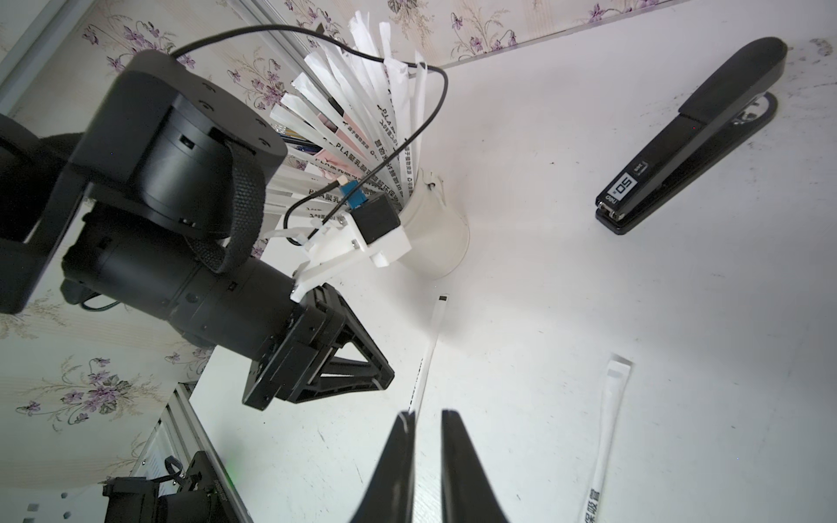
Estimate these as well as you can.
what's the side-to-side gap from the fingers to the storage container near column 436, row 236
Measure in cm. Positive means right. Answer: 1.3
Along the approach direction, how far is the storage container near column 436, row 236 past the fingertips? Measure in cm. Answer: 21.5
What is the forward (approach-axis) distance from the jaw tips to the straws near column 362, row 103? Measure in cm. Answer: 24.1
Checking alignment with the straws near column 362, row 103: does the arm go left or right? Answer: left
